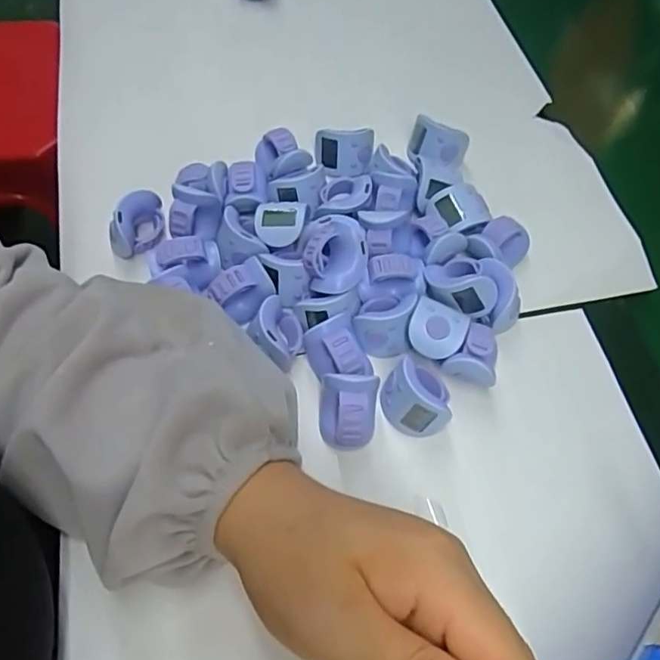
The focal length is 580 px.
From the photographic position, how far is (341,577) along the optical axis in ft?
0.598

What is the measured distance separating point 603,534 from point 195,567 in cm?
21.1

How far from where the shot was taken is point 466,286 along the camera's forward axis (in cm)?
31.9

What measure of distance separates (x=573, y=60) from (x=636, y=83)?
0.626 ft

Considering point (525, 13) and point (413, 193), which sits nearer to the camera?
point (413, 193)

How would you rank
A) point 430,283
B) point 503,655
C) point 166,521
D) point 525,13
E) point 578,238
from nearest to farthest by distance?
point 503,655 < point 166,521 < point 430,283 < point 578,238 < point 525,13

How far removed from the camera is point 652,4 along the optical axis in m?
1.477

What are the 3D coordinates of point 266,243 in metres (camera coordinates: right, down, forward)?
(-0.038, -0.052, 0.343)

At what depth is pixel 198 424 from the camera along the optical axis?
0.221m

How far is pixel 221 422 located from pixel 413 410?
11.7 cm

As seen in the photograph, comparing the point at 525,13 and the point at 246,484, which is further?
the point at 525,13

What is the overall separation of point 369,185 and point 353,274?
0.072m

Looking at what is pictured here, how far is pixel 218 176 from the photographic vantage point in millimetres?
364

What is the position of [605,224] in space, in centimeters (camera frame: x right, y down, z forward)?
(18.5, -7.1, 39.1)

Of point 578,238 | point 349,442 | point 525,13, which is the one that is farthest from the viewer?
point 525,13

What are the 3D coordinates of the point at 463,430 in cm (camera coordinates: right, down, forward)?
(7.4, 5.5, 32.2)

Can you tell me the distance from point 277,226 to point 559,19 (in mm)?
1182

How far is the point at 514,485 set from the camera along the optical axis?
12.53 inches

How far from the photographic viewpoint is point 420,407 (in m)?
0.299

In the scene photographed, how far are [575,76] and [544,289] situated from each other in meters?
1.678

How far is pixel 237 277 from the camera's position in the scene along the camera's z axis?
32.4 centimetres

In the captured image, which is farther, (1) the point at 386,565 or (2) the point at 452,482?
(2) the point at 452,482

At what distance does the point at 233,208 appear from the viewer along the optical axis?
0.359 meters
